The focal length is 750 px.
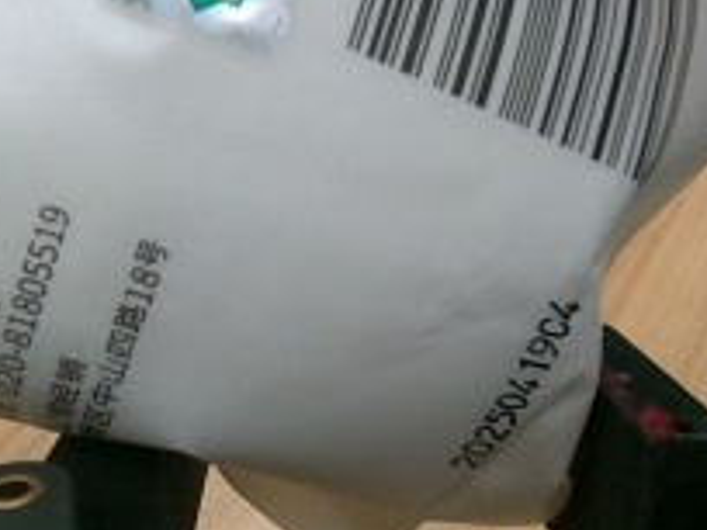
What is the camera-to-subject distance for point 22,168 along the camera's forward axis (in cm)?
6.1

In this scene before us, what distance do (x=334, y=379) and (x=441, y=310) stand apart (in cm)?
1.2

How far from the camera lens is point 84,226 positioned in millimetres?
63

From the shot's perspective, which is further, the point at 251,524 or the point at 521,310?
the point at 251,524

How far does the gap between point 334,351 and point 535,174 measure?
0.025 metres

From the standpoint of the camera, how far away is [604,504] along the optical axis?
7.7 centimetres

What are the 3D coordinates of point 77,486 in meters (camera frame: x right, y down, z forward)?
(-0.024, 0.019, 0.062)

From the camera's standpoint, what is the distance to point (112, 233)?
0.064 metres

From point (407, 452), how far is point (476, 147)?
3.1cm

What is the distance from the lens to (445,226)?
0.069 metres

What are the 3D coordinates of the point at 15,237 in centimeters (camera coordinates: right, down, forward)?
(-2.9, -0.2, 6.2)

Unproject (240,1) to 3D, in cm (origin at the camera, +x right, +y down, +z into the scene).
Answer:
(-1.0, -2.2, 6.5)

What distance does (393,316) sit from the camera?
0.070 m

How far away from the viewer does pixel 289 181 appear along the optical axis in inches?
2.60

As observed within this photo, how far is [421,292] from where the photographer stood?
0.070 metres

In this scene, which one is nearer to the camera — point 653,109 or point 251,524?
point 653,109

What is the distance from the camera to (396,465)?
7.9 cm

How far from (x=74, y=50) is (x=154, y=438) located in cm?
3.3

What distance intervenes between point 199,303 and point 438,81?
29 millimetres

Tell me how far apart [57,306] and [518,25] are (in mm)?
48

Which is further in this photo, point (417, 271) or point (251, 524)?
point (251, 524)
